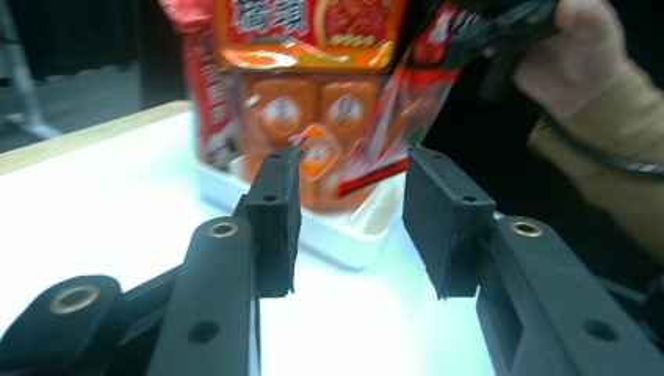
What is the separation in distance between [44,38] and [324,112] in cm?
231.8

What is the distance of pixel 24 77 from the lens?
1401mm

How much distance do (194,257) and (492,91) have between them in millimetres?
326

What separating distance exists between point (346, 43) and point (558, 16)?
0.574ft

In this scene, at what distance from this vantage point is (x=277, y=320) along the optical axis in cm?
27.9

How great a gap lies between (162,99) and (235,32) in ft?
4.218

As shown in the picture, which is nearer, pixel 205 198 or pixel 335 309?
pixel 335 309

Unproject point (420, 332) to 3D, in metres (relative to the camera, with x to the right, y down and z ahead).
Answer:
(0.078, 0.127, 0.298)

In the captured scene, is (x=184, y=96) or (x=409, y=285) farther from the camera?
(x=184, y=96)

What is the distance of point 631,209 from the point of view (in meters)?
0.327

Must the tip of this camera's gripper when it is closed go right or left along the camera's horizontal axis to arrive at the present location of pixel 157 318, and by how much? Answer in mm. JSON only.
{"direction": "left", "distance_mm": 37}

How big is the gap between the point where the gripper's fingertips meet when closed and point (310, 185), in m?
0.265

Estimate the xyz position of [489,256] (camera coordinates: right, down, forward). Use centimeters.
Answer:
(3.5, 1.5, 7.6)

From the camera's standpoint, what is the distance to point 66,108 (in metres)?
1.755

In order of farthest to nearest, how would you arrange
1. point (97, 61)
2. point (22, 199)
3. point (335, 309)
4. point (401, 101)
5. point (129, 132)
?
point (97, 61)
point (129, 132)
point (22, 199)
point (335, 309)
point (401, 101)

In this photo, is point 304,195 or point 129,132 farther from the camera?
point 129,132

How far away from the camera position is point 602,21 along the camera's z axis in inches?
9.38

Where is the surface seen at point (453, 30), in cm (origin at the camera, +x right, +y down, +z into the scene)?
(7.6, -9.9, 21.2)

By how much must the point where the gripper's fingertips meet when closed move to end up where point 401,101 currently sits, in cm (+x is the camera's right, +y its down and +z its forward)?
(3.9, -5.0, 10.4)

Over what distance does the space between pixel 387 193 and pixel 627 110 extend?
22.9 cm

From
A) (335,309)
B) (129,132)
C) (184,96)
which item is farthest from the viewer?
(184,96)

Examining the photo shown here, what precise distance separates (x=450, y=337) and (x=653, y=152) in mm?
242

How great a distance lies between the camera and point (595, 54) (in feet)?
0.858

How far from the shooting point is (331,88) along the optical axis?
34.1cm

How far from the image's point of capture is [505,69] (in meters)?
0.297

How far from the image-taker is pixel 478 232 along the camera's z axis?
0.080 m

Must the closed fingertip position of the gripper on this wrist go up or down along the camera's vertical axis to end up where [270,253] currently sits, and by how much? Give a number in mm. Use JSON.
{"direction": "down", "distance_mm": 20}
